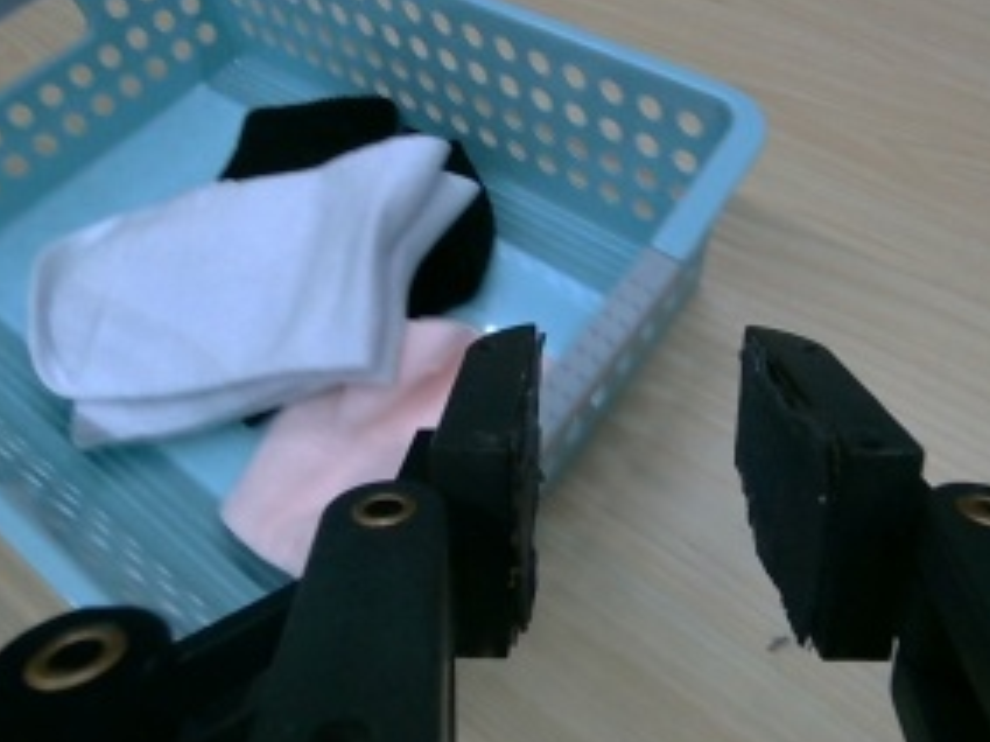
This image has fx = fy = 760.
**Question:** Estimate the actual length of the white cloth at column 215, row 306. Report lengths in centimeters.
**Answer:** 14 cm

